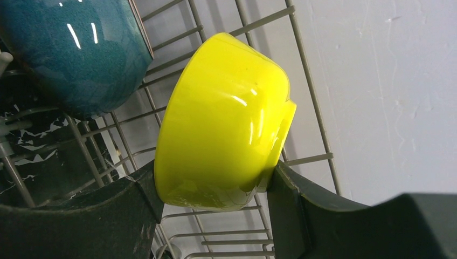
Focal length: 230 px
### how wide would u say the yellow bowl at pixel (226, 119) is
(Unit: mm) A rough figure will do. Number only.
61

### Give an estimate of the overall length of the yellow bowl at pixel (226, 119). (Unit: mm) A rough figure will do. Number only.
91

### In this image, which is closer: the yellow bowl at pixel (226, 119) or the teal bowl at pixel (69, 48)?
yellow bowl

